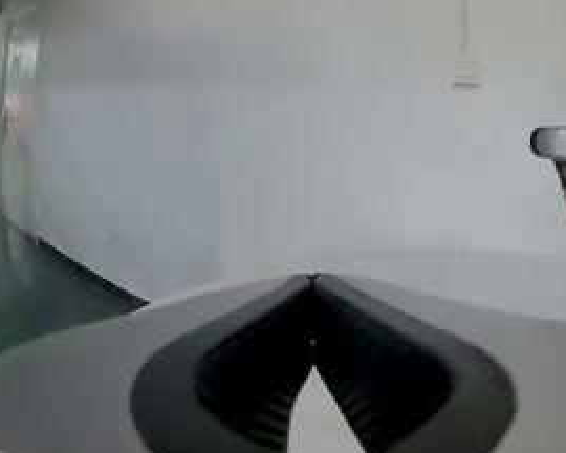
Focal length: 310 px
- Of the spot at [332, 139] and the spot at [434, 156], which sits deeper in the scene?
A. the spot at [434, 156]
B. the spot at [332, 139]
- B. the spot at [332, 139]
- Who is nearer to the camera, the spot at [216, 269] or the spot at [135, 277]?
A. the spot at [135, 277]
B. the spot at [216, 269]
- B. the spot at [216, 269]
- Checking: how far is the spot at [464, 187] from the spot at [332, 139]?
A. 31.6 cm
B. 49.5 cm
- B. 49.5 cm
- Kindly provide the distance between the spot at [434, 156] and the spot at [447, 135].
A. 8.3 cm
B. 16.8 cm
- A. 8.3 cm
